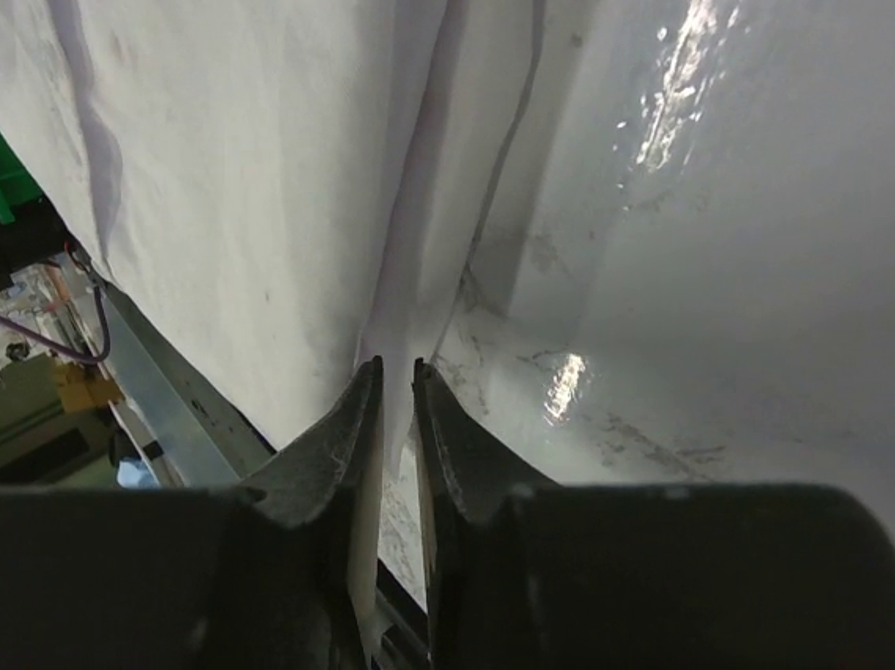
**Question:** Straight-line distance, gripper fingertips to the white shirt near <220, 120>? Roughly is fine. Tell me briefly.
**Answer:** 0.07 metres, roughly.

